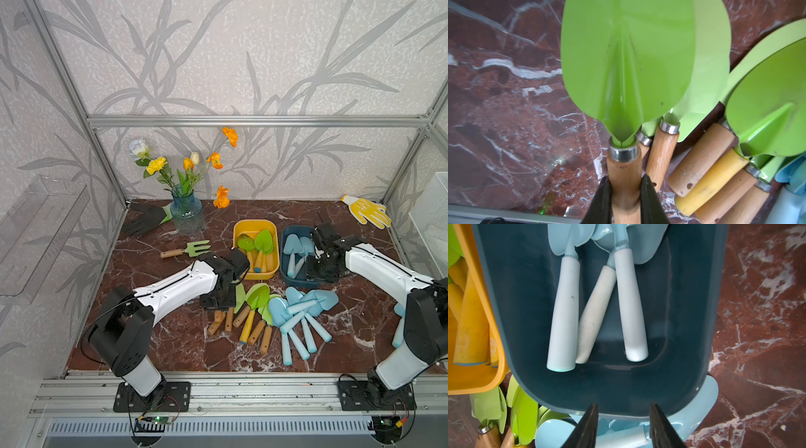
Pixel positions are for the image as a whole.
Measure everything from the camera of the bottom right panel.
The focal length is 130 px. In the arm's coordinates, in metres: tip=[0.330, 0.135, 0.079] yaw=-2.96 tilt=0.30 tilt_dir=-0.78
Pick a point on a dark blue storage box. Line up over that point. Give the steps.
Dark blue storage box: pixel (690, 320)
Going straight down, the gripper lands at: (633, 368)
Gap right in the picture ≈ 0.049 m
Gap up in the picture ≈ 0.060 m
Picture right, in the arm's axes = (cos(yaw), sin(yaw)) = (cos(-2.96), sin(-2.96)) = (-0.984, -0.181)
Picture up, in the arm's axes = (-sin(yaw), cos(yaw)) = (0.181, -0.984)
Move = gap right × picture right + gap up × picture up = 0.049 × (-0.984, -0.181) + 0.060 × (0.181, -0.984) = (-0.037, -0.068) m
Target = tip + move = (0.330, 0.135) + (-0.037, -0.068) = (0.293, 0.067) m
Distance to move = √((-0.037)² + (-0.068)²) = 0.077 m
Lined up before the move (within 0.02 m)? 0.077 ≥ 0.02, so no
